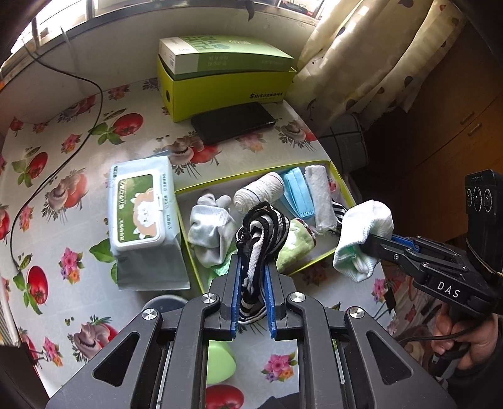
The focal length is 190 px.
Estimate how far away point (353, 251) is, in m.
0.15
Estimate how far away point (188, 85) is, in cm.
26.2
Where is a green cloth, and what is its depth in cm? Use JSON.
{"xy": [297, 245], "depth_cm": 24.8}
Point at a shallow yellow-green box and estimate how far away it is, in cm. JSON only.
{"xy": [343, 189], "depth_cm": 32.8}
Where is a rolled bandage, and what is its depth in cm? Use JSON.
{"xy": [259, 192], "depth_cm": 25.3}
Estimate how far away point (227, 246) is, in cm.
22.6
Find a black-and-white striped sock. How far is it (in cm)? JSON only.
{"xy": [262, 230], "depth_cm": 11.0}
